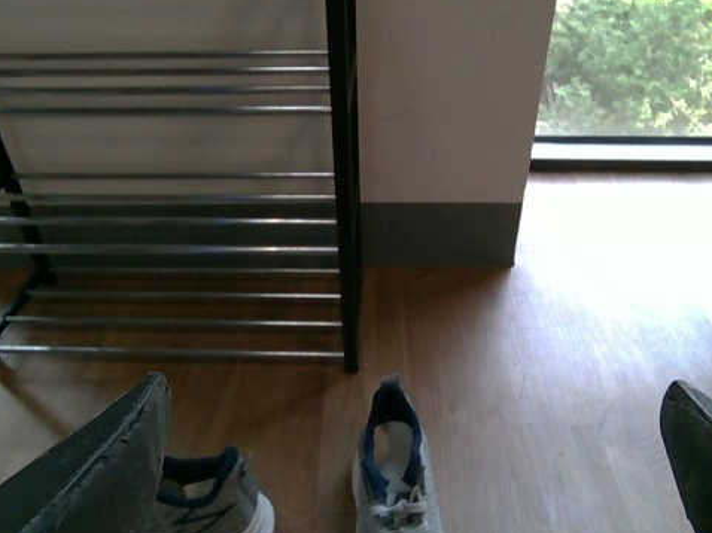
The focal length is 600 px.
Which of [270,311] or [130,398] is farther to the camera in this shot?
[270,311]

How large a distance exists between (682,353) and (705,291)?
17.3 centimetres

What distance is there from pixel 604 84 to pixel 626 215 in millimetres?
312

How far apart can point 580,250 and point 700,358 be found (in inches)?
11.19

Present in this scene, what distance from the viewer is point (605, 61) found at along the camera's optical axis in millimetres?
1220

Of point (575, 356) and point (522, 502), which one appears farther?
point (575, 356)

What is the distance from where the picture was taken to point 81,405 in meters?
0.758

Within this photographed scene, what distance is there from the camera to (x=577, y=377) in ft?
2.563

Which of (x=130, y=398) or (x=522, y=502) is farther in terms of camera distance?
(x=522, y=502)

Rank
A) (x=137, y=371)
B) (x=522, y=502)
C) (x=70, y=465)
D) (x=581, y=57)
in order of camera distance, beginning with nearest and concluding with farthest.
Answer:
(x=70, y=465) → (x=522, y=502) → (x=137, y=371) → (x=581, y=57)

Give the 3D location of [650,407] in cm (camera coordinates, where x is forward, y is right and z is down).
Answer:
(73.7, 37.1, 17.8)

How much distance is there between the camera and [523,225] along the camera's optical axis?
109.9 cm

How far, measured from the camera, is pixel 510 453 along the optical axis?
2.253 feet

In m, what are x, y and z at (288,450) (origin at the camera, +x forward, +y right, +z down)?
(0.699, -0.079, 0.216)

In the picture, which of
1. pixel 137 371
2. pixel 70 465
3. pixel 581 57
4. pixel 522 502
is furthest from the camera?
pixel 581 57

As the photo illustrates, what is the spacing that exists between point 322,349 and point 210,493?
1.022 ft

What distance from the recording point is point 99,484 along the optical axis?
0.076m

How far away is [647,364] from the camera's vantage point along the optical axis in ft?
2.615

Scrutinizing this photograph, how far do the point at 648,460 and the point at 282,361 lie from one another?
47.1 cm

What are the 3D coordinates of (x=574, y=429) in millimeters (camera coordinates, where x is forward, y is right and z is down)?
(712, 264, 198)

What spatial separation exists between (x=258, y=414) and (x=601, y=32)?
101.1 cm

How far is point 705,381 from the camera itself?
2.527 feet

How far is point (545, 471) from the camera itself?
668mm
